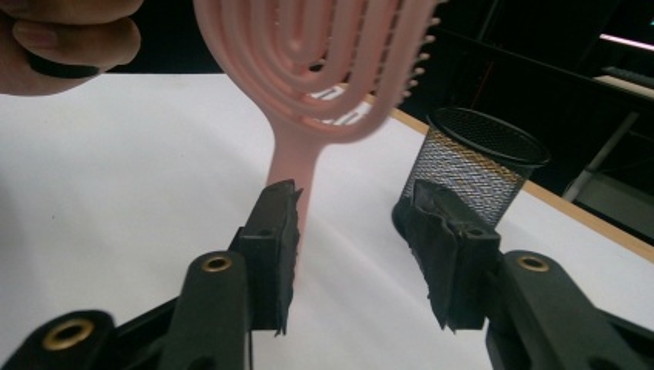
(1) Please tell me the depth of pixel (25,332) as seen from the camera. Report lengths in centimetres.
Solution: about 15.5 cm
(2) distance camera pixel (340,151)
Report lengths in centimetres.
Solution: about 38.3 cm
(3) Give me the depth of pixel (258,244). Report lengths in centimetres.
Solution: about 7.3 cm
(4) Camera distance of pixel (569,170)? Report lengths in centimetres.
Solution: about 143.3 cm
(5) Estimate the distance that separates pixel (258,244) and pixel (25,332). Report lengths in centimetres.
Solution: about 16.0 cm
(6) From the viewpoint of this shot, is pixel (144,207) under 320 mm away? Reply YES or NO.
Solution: YES
